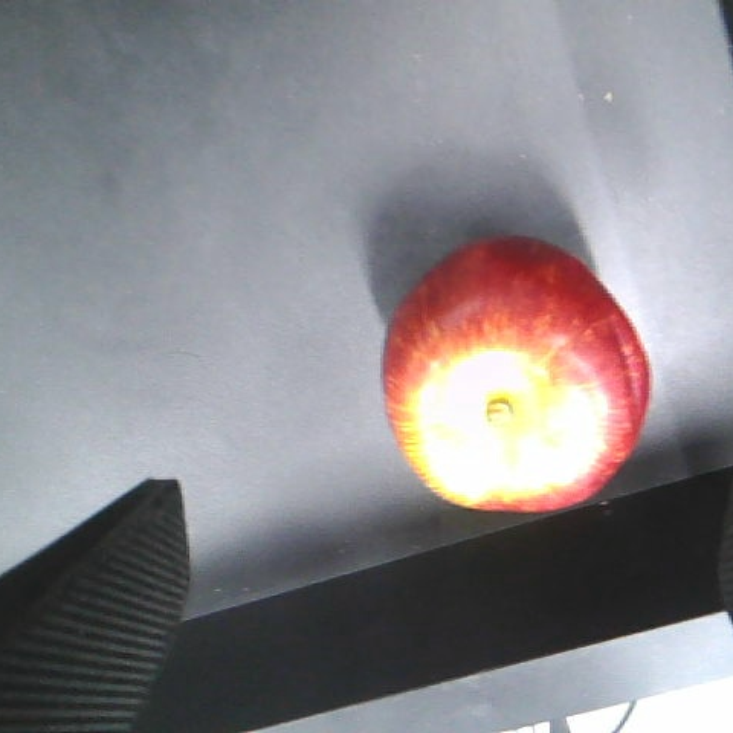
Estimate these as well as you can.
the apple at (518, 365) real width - 6.8 cm
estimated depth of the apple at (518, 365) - 18.1 cm
